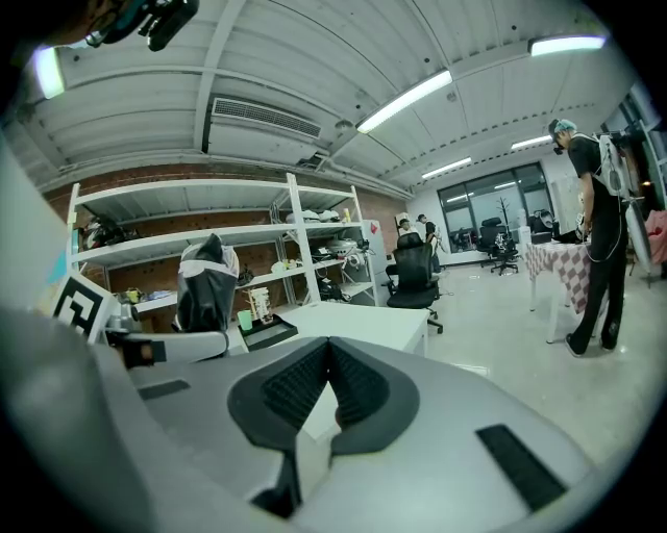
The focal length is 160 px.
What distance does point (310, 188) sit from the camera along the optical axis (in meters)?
1.620

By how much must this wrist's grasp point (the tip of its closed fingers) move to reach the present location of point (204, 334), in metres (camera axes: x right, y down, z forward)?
(-0.125, 0.023, 0.021)

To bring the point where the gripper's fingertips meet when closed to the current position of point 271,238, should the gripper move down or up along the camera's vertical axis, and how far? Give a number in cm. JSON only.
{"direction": "up", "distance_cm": 32.5}

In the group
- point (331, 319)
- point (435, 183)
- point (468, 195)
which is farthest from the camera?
point (435, 183)

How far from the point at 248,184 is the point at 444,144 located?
371.5 cm

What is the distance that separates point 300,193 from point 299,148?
721mm

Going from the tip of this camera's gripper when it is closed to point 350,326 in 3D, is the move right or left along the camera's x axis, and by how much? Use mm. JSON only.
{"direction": "right", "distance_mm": 83}

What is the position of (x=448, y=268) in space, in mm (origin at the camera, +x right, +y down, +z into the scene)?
(3647, 199, 4291)

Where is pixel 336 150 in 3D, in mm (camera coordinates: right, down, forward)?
(55, -1753, 2170)

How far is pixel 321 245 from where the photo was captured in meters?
2.388

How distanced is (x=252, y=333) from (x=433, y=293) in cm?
176.9

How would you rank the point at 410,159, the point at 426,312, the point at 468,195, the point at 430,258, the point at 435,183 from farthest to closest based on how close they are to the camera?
the point at 435,183 → the point at 468,195 → the point at 410,159 → the point at 430,258 → the point at 426,312

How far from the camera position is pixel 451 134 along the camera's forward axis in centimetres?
205.7

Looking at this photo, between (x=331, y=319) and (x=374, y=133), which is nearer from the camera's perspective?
(x=331, y=319)

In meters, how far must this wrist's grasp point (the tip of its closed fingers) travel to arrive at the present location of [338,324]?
0.622

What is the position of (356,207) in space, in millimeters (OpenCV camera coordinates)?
(335, -747, 2088)

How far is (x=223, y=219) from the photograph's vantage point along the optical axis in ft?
5.108

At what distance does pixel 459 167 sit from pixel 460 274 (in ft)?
10.341

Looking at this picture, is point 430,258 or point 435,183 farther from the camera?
point 435,183

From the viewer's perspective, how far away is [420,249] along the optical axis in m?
1.789

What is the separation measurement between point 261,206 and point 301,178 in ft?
3.175

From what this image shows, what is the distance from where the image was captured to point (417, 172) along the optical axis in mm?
3535

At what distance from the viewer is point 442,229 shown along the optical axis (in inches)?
175.24

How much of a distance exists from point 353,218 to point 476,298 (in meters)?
2.269

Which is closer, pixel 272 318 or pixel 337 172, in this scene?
pixel 272 318

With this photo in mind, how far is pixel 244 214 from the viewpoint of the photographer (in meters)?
1.716

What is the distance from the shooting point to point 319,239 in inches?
93.70
